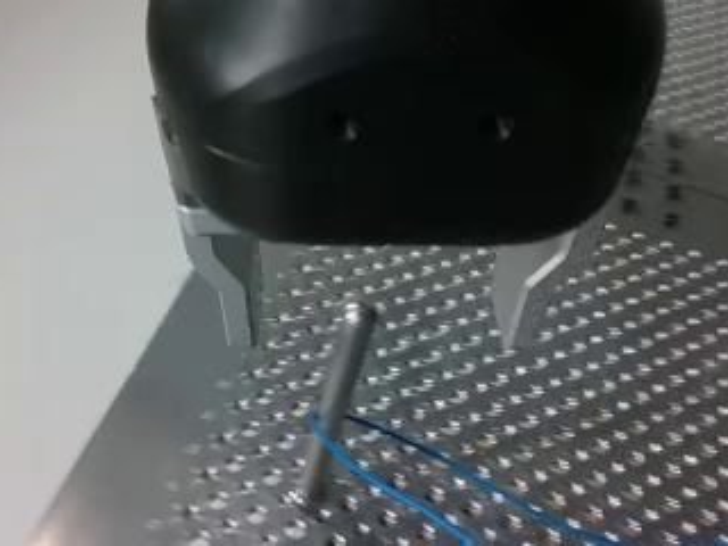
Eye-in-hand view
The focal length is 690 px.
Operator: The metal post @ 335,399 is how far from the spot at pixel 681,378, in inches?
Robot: 10 inches
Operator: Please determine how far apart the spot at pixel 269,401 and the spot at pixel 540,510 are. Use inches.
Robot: 6 inches
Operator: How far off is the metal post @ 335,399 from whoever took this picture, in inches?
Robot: 10 inches
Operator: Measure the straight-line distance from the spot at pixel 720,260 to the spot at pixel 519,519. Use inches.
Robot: 10 inches
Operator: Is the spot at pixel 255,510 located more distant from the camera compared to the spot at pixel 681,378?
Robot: no
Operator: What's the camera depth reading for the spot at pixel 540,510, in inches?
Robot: 14 inches
